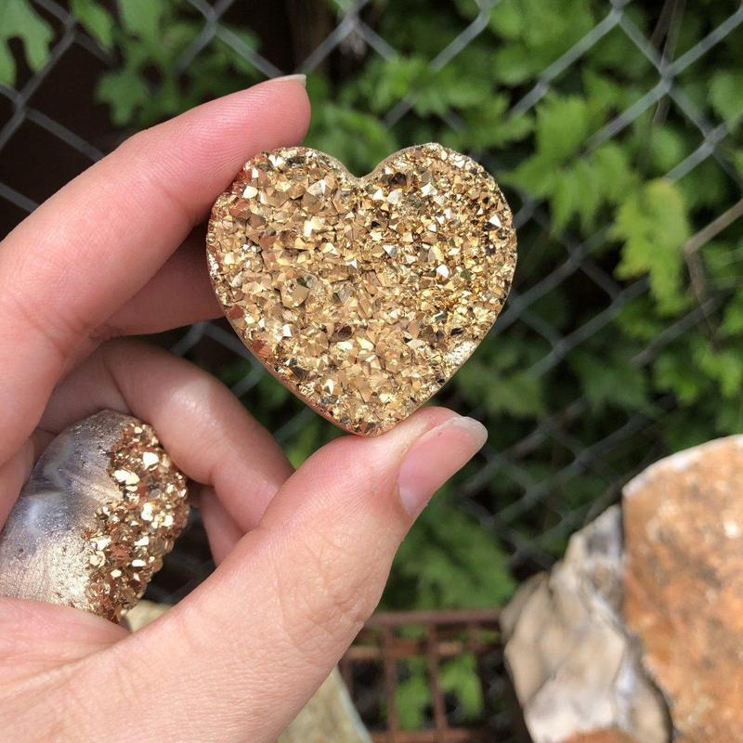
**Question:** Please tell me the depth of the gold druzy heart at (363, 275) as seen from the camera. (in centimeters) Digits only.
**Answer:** 18.8

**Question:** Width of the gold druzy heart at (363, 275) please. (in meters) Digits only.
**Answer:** 0.046

